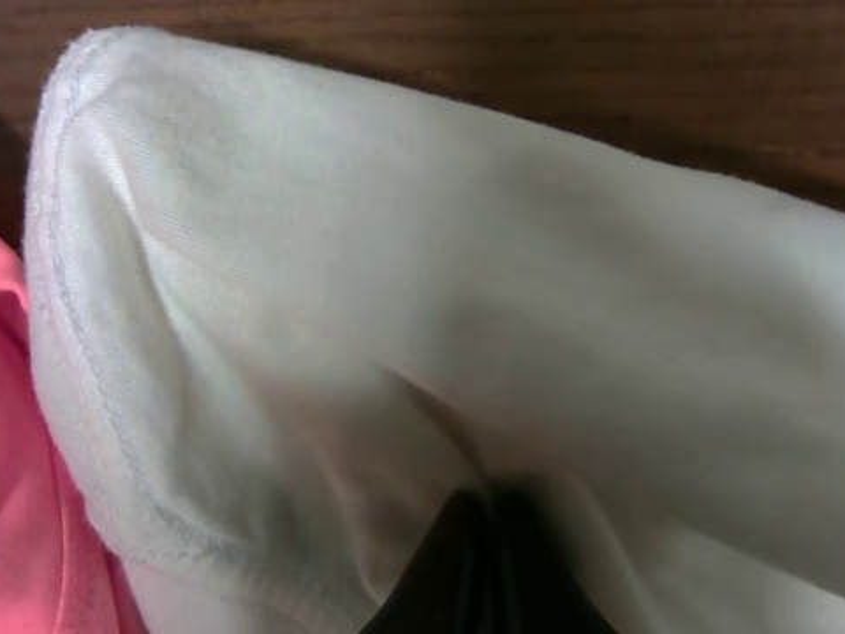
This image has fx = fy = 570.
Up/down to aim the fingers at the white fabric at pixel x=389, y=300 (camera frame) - Up
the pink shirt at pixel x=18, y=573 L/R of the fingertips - Left
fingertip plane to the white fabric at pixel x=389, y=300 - 1 inch
